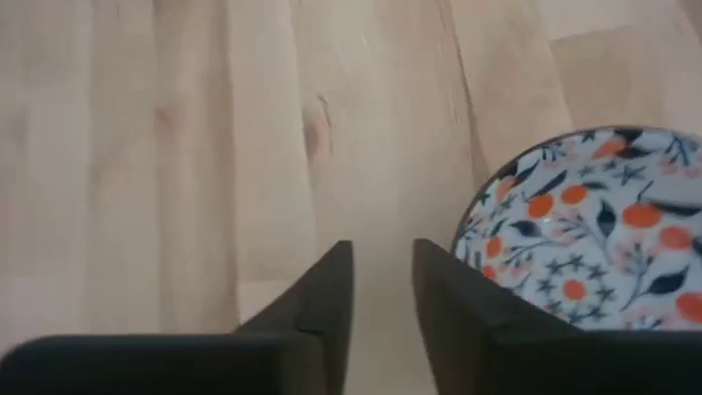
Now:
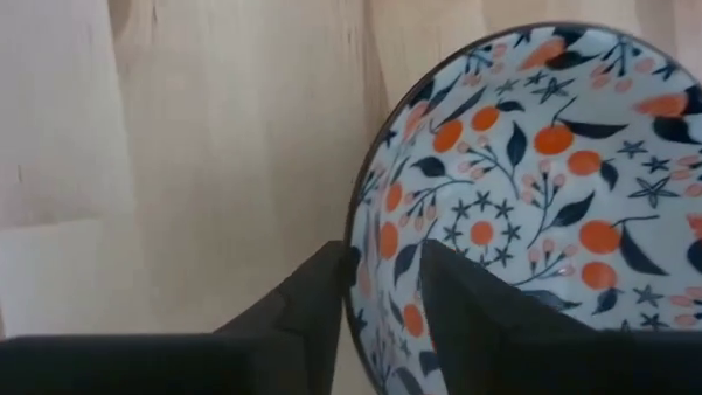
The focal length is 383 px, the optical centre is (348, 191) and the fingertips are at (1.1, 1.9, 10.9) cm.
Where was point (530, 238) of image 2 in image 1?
[624, 302]
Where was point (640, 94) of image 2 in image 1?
out of view
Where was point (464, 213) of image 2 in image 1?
[558, 270]
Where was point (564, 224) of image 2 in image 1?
[659, 293]
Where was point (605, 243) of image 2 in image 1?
out of view
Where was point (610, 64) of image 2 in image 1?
[673, 156]
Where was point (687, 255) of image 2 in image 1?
out of view
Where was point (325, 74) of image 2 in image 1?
[443, 168]
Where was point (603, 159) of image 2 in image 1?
[694, 235]
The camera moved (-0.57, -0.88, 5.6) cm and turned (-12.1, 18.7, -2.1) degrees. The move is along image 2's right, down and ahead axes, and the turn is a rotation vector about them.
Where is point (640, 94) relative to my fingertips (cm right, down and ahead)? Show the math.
In image 1: out of view, so can't triangulate
Estimated depth ≈ 11.0 cm
Right of the camera = (x − centre x) × depth ÷ focal length = (640 − 348) × 11.0 ÷ 383 = 8.4 cm
Down from the camera = (y − centre y) × depth ÷ focal length = (94 − 191) × 11.0 ÷ 383 = -2.8 cm
Offset = (right, down, depth) − fingertips = (8.4, -2.8, 11.0) − (1.1, 1.9, 10.9) = (7.3, -4.7, 0.1) cm
Would closing now pinch that exact spot? no
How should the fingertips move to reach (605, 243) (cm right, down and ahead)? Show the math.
In image 1: out of view, so can't triangulate
Estimated depth ≈ 12.7 cm
Right of the camera = (x − centre x) × depth ÷ focal length = (605 − 348) × 12.7 ÷ 383 = 8.5 cm
Down from the camera = (y − centre y) × depth ÷ focal length = (243 − 191) × 12.7 ÷ 383 = 1.7 cm
Offset = (right, down, depth) − fingertips = (8.5, 1.7, 12.7) − (1.1, 1.9, 10.9) = (7.4, -0.2, 1.8) cm
Would closing now pinch that exact spot? no
